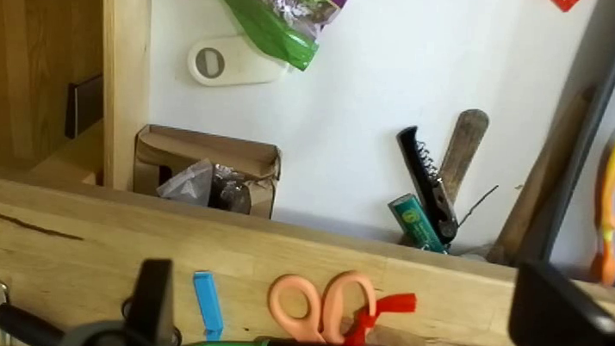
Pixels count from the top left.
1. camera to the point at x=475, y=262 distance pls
The camera is 49.9 cm from the point at x=475, y=262.
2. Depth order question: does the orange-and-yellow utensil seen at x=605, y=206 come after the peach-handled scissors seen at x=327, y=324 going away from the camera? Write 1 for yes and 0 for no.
1
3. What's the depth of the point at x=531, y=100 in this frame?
63.2 cm or so.
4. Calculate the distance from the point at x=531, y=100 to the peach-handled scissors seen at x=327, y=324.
approx 29.3 cm
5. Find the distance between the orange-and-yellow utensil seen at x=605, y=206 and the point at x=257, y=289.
Close to 36.5 cm.
